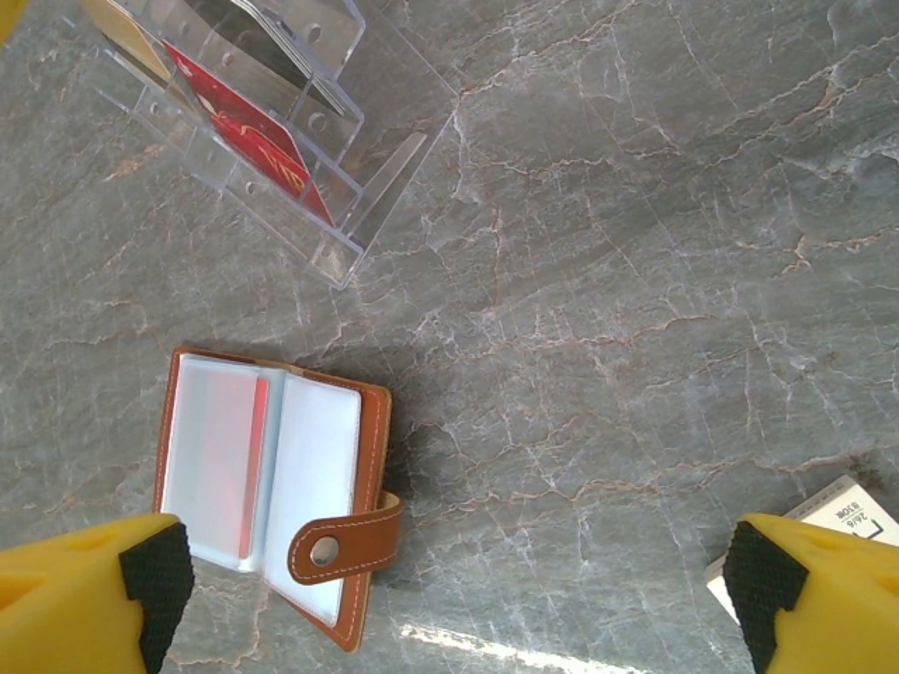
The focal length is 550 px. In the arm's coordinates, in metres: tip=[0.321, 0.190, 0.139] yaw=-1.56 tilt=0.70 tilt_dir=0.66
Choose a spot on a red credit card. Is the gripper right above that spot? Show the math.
Red credit card: pixel (247, 129)
Where the gripper would land: (607, 452)
Offset right in the image ≈ -0.119 m
Offset up in the image ≈ 0.123 m
Image right, in the arm's axes = (cos(yaw), sin(yaw)) = (cos(-1.56), sin(-1.56)) = (0.011, -1.000)
Image up, in the arm's axes = (-sin(yaw), cos(yaw)) = (1.000, 0.011)
Move = offset right × image right + offset up × image up = -0.119 × (0.011, -1.000) + 0.123 × (1.000, 0.011) = (0.122, 0.120) m
Target = tip + move = (0.321, 0.190) + (0.122, 0.120) = (0.443, 0.310) m
Length of the move = √(0.122² + 0.120²) = 0.171 m
Lined up (within 0.02 m)? 0.171 ≥ 0.02, so no
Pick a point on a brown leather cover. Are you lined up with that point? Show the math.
Brown leather cover: pixel (372, 525)
Where the gripper would land: (607, 452)
Offset right in the image ≈ -0.075 m
Offset up in the image ≈ -0.025 m
Image right, in the arm's axes = (cos(yaw), sin(yaw)) = (cos(-1.56), sin(-1.56)) = (0.011, -1.000)
Image up, in the arm's axes = (-sin(yaw), cos(yaw)) = (1.000, 0.011)
Move = offset right × image right + offset up × image up = -0.075 × (0.011, -1.000) + (-0.025) × (1.000, 0.011) = (-0.026, 0.075) m
Target = tip + move = (0.321, 0.190) + (-0.026, 0.075) = (0.295, 0.265) m
Length of the move = √((-0.026)² + 0.075²) = 0.079 m
Lined up (within 0.02 m)? 0.079 ≥ 0.02, so no
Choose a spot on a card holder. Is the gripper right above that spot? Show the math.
Card holder: pixel (273, 448)
Where the gripper would land: (607, 452)
Offset right in the image ≈ -0.150 m
Offset up in the image ≈ -0.004 m
Image right, in the arm's axes = (cos(yaw), sin(yaw)) = (cos(-1.56), sin(-1.56)) = (0.011, -1.000)
Image up, in the arm's axes = (-sin(yaw), cos(yaw)) = (1.000, 0.011)
Move = offset right × image right + offset up × image up = -0.150 × (0.011, -1.000) + (-0.004) × (1.000, 0.011) = (-0.006, 0.150) m
Target = tip + move = (0.321, 0.190) + (-0.006, 0.150) = (0.315, 0.340) m
Length of the move = √((-0.006)² + 0.150²) = 0.150 m
Lined up (within 0.02 m)? 0.150 ≥ 0.02, so no
